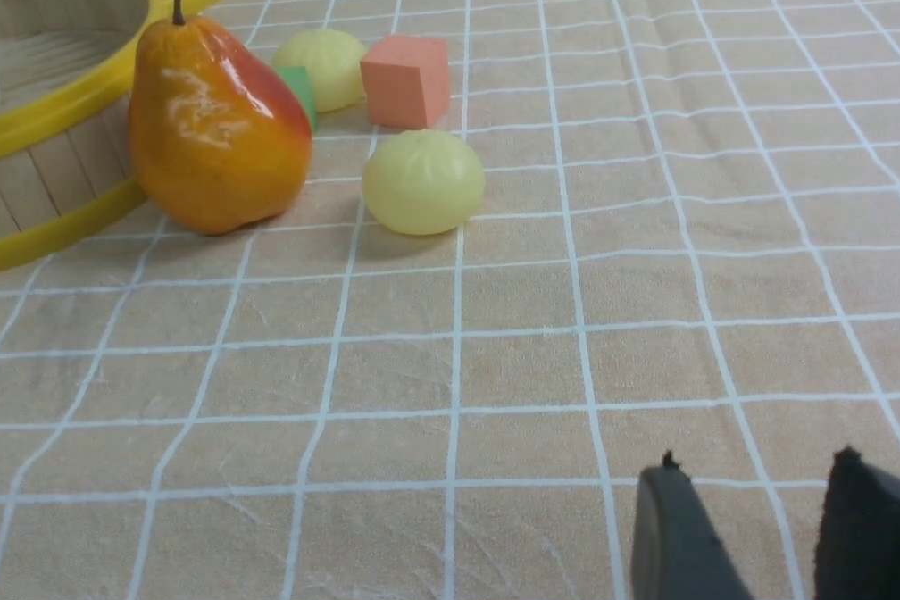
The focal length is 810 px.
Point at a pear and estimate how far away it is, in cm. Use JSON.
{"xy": [220, 137], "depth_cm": 35.1}
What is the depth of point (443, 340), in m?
0.328
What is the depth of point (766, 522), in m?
0.251
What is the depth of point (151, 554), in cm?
26.9
